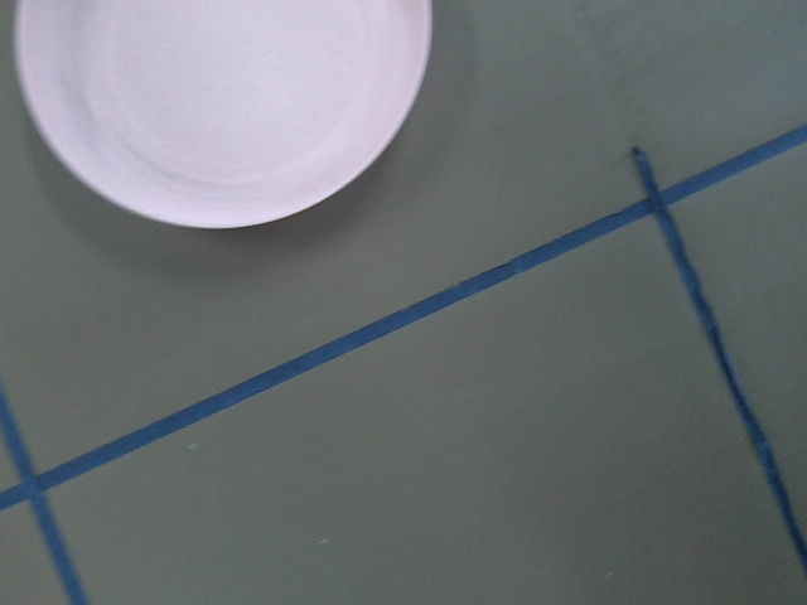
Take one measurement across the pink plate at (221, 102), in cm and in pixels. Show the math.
Physical span ≈ 21.9 cm
Opposite edges: (30, 114), (407, 114)
Span in the image = 407 - 30 = 377 px
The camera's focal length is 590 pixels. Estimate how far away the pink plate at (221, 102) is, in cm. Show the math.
Distance = focal length · physical span / span in the image = 590 · 21.9 / 377 = 34.3 cm
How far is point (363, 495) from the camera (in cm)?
36.1
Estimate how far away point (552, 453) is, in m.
0.365
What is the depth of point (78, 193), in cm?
36.3
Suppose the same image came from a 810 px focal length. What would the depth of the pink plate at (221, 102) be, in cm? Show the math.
Distance = focal length · physical span / span in the image = 810 · 21.9 / 377 = 47.1 cm
